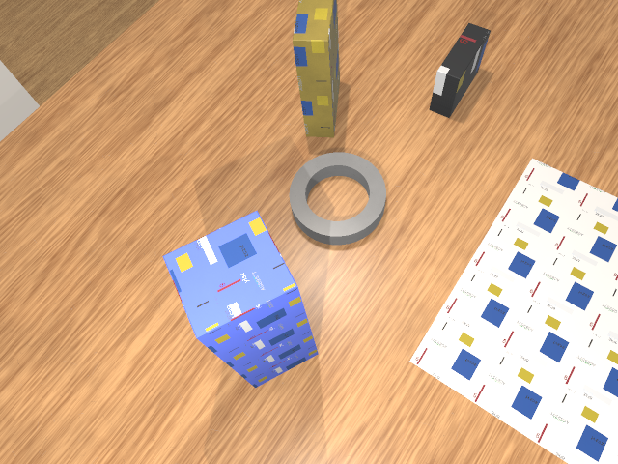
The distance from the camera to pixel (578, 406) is 489 millimetres.
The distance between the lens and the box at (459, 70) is 589 millimetres.
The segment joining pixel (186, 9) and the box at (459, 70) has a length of 442 millimetres.
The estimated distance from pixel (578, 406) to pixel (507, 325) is 99 millimetres.
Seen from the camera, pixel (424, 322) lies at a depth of 537 millimetres.
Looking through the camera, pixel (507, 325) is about 529 millimetres away.
